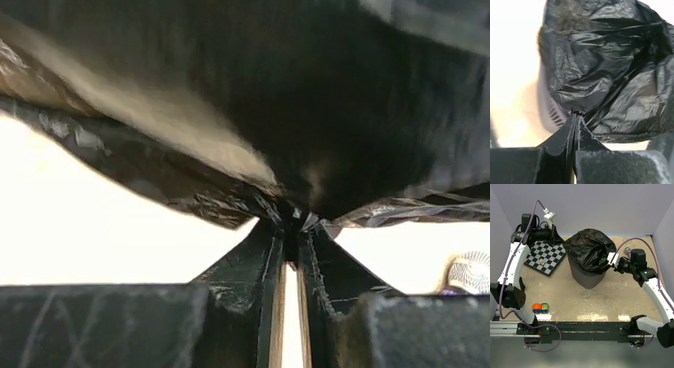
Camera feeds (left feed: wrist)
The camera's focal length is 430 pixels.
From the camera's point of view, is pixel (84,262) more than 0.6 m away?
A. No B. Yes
A
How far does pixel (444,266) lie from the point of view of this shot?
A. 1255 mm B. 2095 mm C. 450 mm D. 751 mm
C
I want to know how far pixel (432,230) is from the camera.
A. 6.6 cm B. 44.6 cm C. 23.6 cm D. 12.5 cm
B
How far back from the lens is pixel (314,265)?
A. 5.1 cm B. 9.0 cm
B
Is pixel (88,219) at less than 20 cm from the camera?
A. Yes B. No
B
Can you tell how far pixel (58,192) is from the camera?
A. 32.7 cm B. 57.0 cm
A
